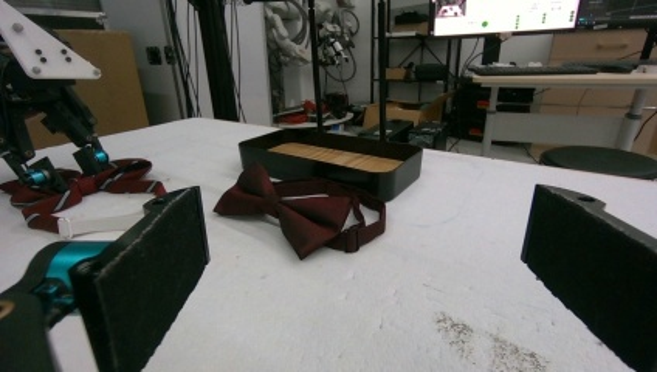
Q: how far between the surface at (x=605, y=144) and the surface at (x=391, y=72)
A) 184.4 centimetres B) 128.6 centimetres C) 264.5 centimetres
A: A
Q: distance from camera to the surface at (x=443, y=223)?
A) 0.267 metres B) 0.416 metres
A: A
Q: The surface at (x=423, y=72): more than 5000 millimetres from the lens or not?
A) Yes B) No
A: B
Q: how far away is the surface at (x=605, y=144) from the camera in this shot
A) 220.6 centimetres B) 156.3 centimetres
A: B
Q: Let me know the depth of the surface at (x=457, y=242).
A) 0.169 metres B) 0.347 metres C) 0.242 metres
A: C
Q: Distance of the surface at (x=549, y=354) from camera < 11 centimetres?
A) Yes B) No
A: B
